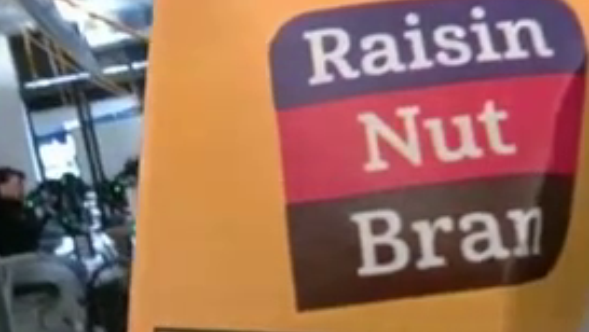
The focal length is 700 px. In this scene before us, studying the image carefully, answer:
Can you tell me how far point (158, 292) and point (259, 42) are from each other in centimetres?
2.5

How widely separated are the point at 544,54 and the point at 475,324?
25mm

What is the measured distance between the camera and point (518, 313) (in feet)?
0.203

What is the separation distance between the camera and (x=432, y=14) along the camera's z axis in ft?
0.215

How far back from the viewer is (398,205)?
0.063m

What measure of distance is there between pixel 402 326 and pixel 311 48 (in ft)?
0.087

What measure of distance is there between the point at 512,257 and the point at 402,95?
17mm

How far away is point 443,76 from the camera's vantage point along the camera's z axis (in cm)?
6.4

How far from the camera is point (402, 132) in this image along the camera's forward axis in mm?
64

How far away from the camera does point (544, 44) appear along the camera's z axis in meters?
0.065

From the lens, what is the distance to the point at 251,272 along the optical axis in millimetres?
63

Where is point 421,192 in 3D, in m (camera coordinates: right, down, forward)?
(0.011, 0.002, 0.063)

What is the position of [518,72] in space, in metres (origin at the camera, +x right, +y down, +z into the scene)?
(0.020, -0.008, 0.064)

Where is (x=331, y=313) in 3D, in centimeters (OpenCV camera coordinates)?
(0.3, 1.3, 6.2)

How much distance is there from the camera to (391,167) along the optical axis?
0.207 feet

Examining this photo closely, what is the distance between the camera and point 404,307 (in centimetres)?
6.1
